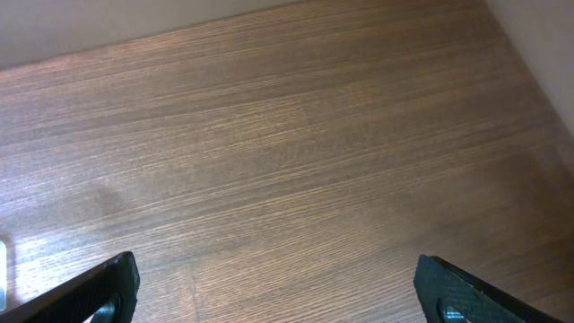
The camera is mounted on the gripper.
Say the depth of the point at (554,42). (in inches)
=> Around 14.4 in.
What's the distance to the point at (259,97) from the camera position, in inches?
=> Roughly 14.1 in from the viewpoint.
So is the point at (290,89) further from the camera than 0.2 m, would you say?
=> yes
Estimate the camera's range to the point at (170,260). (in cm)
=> It's roughly 29.5 cm from the lens.
